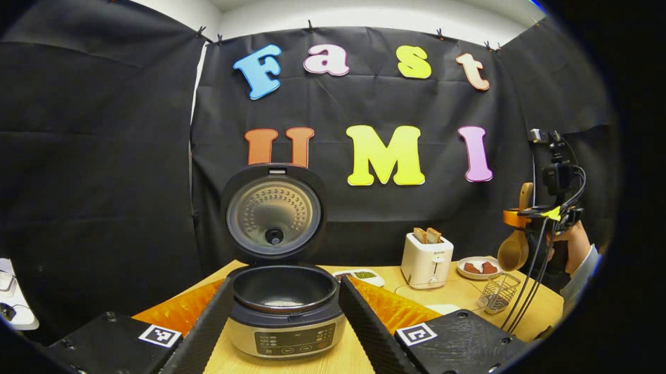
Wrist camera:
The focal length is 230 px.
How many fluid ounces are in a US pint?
16 fluid ounces
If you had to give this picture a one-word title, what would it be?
Kitchenware
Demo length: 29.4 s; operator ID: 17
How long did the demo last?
The demo lasted 29.4 seconds.
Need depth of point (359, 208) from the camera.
91.6 centimetres
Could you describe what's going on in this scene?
A wooden table holds several kitchen items, including an open rice cooker in the middle, a white toaster and a plate of food. Black fabric hangs behind it with big colorful letters attached. At the right edge, part of a person can be seen near a device with dark cables.
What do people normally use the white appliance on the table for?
It is normally used for toasting slices of bread.
